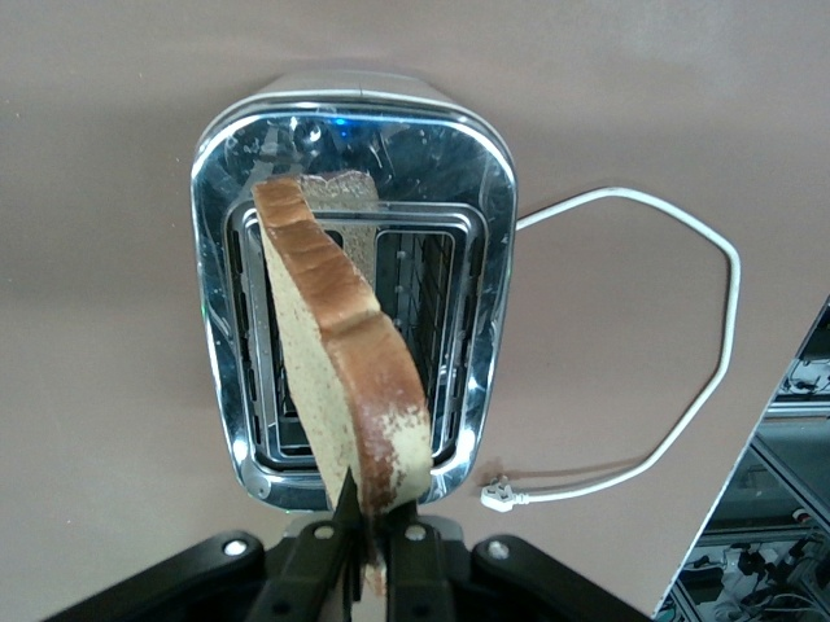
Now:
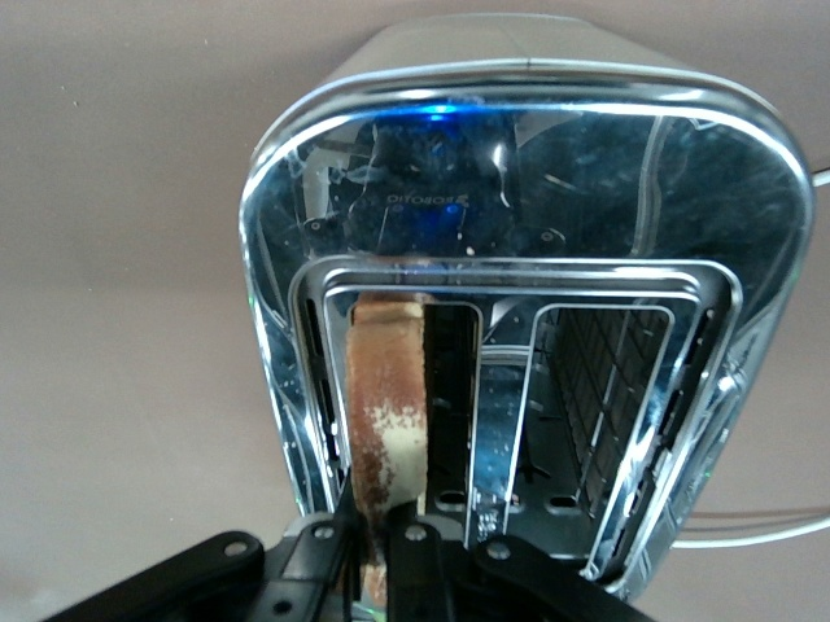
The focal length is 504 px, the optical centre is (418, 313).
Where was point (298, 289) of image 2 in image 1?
[227, 223]
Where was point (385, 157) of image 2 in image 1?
[284, 138]
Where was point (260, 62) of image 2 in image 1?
[184, 94]
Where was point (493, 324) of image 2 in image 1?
[351, 243]
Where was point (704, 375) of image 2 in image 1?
[479, 284]
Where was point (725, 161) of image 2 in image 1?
[463, 148]
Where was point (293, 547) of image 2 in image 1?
on the gripper
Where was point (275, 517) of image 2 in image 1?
[179, 509]
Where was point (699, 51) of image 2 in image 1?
[501, 106]
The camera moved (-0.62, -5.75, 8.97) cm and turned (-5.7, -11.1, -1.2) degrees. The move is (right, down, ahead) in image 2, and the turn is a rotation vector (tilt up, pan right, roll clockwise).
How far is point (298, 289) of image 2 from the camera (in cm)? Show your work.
Same point in image 1: (227, 223)
Lens distortion: small
With the camera's turn undone = (227, 223) rotated by (5.7, 11.1, 1.2) degrees = (332, 173)
Parallax in y = 173 − 289 = -116 px
Pixels from centre = 173 − 313 = -140 px
Depth = (focal length × move down − pixels from centre × move ahead) ÷ parallax = (504 × (-5.75) − (-140) × 8.97) ÷ (-116) = (-2898 − (-1255.8)) ÷ (-116) = -1642.2 ÷ (-116) = 14.2 cm
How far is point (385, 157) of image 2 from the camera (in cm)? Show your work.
Same point in image 1: (284, 138)
Lens distortion: small
With the camera's turn undone = (284, 138) rotated by (5.7, 11.1, 1.2) degrees = (386, 84)
Parallax in y = 84 − 157 = -73 px
Pixels from centre = 84 − 313 = -229 px
Depth = (focal length × move down − pixels from centre × move ahead) ÷ parallax = (504 × (-5.75) − (-229) × 8.97) ÷ (-73) = (-2898 − (-2054.13)) ÷ (-73) = -843.87 ÷ (-73) = 11.6 cm
